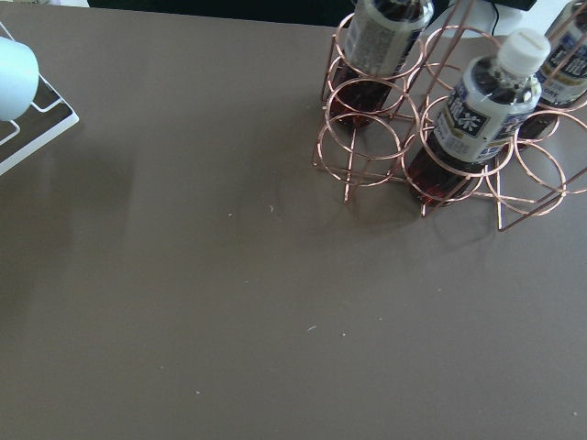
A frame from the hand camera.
Does the spot at pixel (491, 415) or the spot at pixel (520, 146) sit farther from the camera? spot at pixel (520, 146)
Tell me the distance from the viewpoint to the spot at pixel (37, 186). Use centimetres. Digits only. 46.1
How far into the scene is the spot at pixel (140, 305), counting from the camera (centimetres)? Digits only. 42.9
Depth estimate for the spot at pixel (75, 307), please. Use centimetres. Digits only. 42.4
In the actual world, the spot at pixel (37, 186) is how far from the spot at pixel (520, 146) (centimetres)? Digits only. 55.4
How far apart are the spot at pixel (20, 185) and the spot at pixel (491, 415) in real space, point to point (centimetres)? Digits only. 54.3
What's the z-distance of the spot at pixel (434, 362) from the camera (centimetres)? Digits only. 43.2
